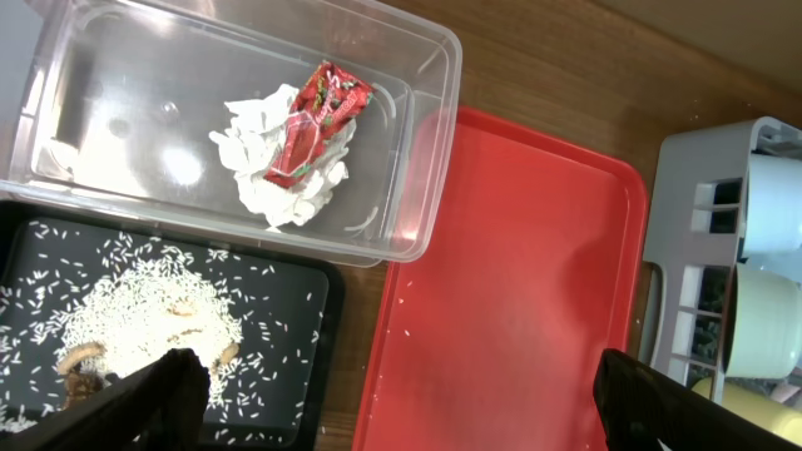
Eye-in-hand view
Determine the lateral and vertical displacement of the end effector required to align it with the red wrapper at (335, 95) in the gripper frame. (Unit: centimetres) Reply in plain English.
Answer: It needs 6cm left and 2cm up.
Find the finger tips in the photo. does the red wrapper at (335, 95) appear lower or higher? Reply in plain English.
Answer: The red wrapper at (335, 95) is higher in the photo.
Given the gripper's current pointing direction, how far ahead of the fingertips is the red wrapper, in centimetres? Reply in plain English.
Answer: About 31cm.
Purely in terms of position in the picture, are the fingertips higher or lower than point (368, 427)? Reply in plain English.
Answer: The fingertips are higher in the picture.
